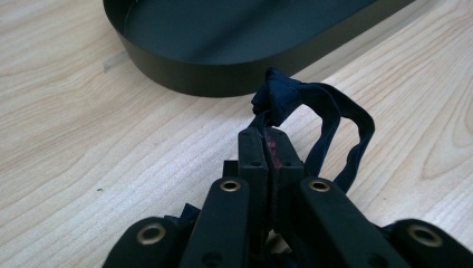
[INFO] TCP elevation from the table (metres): 0.023
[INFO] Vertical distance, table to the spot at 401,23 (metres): 0.000
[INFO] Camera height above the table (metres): 0.127
